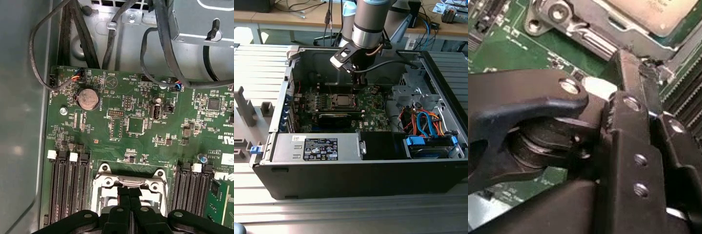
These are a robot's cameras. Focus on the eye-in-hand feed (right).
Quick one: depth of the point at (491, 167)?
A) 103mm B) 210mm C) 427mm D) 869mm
A

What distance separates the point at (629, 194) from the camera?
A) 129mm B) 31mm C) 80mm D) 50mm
C

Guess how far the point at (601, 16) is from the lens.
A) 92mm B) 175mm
B

